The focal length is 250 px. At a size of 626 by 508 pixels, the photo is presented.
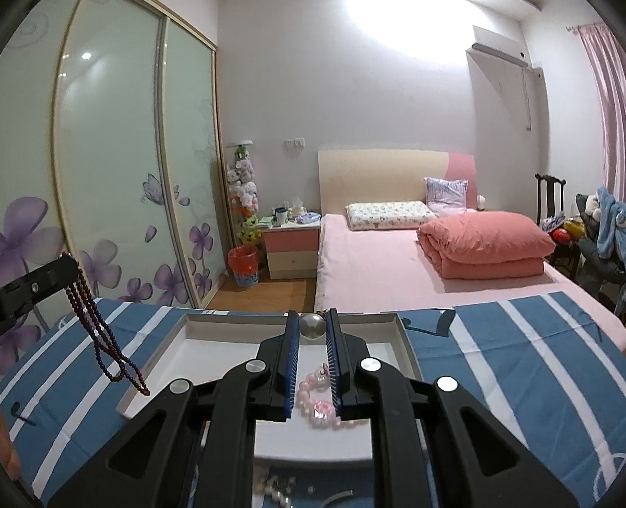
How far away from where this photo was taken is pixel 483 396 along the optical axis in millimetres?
202

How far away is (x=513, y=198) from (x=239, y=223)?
280.2cm

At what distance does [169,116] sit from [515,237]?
210.3cm

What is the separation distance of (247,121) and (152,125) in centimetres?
99.9

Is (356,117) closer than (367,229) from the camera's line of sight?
No

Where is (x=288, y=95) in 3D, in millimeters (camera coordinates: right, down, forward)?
(-216, -1378, 1853)

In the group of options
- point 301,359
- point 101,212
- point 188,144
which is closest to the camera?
point 301,359

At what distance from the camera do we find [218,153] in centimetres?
201.3

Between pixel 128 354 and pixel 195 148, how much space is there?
175.5 cm

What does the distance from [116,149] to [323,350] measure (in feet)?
4.303

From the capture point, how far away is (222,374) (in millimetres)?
278

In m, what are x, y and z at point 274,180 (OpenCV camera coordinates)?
(-0.338, -0.650, 2.130)

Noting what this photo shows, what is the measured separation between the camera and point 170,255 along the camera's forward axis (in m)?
1.401

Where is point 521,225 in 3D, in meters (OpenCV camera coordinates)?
(1.057, -0.144, 0.934)

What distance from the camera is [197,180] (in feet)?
5.581

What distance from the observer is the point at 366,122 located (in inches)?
74.75

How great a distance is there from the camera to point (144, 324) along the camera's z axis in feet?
1.228

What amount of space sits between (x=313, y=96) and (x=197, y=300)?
74.51 inches

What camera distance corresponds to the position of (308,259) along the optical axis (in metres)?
1.994

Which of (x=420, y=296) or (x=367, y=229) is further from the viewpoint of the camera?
(x=367, y=229)

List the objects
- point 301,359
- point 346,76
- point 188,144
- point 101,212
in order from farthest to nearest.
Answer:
point 346,76 → point 188,144 → point 101,212 → point 301,359

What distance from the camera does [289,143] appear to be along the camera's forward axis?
2.010 meters

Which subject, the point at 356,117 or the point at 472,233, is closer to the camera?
the point at 472,233
